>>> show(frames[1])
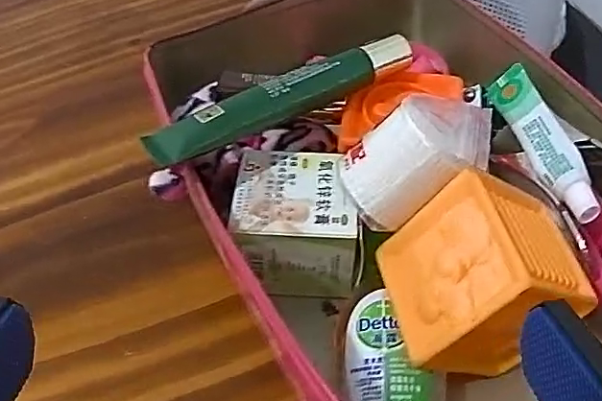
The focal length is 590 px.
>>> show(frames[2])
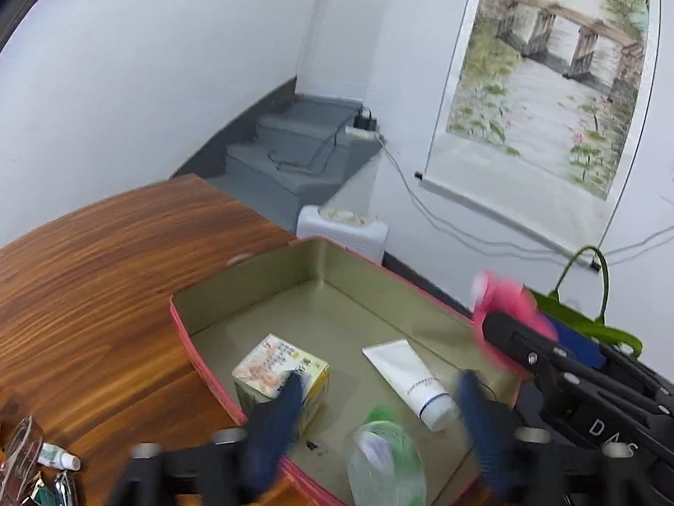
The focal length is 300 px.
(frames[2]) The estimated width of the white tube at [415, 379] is 3 cm.
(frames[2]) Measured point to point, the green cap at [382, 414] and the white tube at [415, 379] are 4 cm apart.
